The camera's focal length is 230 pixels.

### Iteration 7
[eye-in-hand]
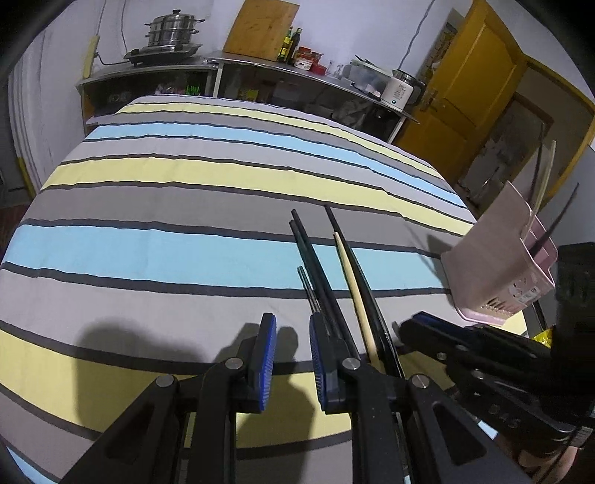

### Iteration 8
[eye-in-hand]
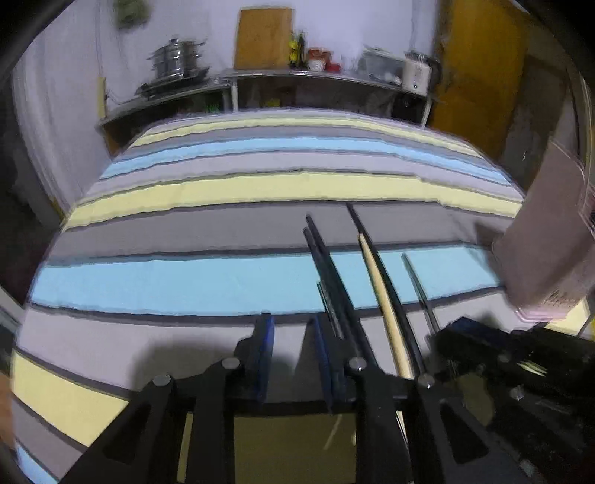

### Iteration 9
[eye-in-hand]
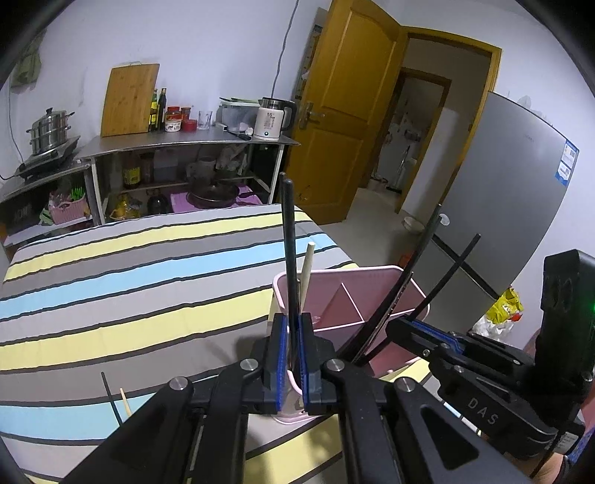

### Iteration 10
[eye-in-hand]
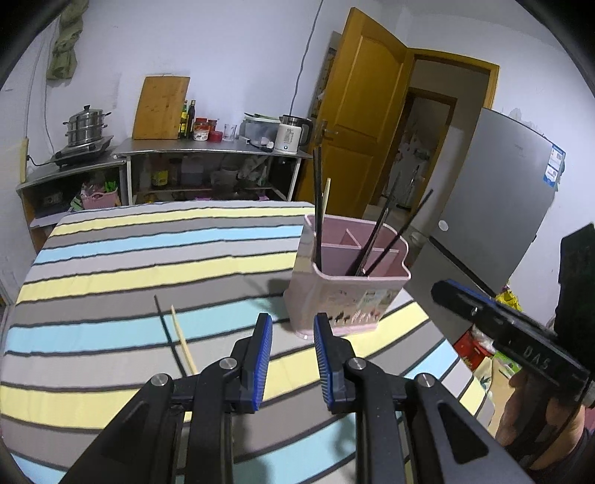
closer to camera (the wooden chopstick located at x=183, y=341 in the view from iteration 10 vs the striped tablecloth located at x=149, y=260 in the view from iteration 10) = The wooden chopstick.
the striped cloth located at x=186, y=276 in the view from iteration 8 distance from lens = 14.4 cm.
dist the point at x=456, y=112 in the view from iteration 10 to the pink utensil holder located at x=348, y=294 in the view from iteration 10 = 309.6 cm.
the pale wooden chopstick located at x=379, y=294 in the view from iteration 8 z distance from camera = 13.9 cm.
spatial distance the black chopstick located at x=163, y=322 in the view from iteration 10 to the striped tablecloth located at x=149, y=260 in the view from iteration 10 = 13.7 cm.
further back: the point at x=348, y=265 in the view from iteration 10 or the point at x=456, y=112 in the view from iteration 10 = The point at x=456, y=112 in the view from iteration 10.
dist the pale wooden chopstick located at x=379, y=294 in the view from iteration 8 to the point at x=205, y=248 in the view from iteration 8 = 12.6 cm.
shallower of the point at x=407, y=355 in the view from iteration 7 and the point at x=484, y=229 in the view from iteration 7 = The point at x=407, y=355 in the view from iteration 7.
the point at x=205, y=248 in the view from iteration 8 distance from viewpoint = 15.8 cm.
